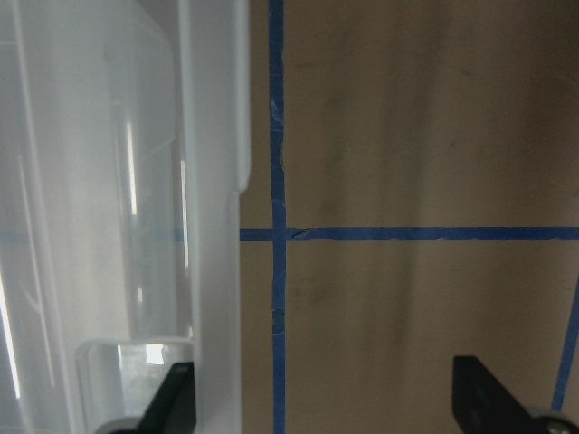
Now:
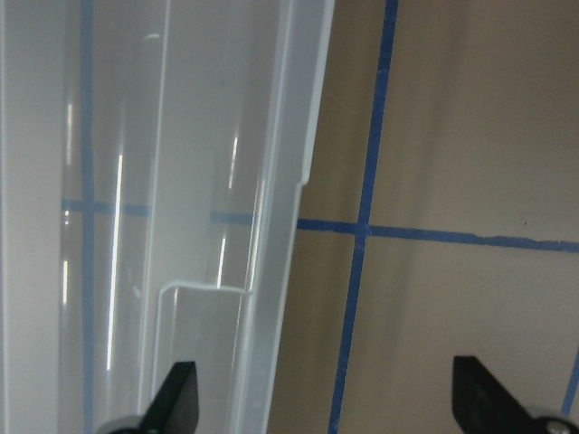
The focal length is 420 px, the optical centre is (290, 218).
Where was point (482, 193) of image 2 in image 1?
out of view
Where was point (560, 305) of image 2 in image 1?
out of view
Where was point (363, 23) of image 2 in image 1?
out of view
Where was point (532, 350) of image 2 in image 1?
out of view
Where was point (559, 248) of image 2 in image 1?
out of view
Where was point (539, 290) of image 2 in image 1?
out of view
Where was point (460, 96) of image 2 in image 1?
out of view
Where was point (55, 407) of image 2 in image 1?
out of view
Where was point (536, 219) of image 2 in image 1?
out of view
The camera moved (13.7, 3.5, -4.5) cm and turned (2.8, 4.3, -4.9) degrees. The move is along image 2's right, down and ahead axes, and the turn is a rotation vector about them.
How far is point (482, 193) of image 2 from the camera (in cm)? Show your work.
Match in image 1: out of view, so can't triangulate
Depth ≈ 37.1 cm
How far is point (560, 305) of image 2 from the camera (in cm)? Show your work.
Match in image 1: out of view, so can't triangulate
Depth ≈ 40.2 cm
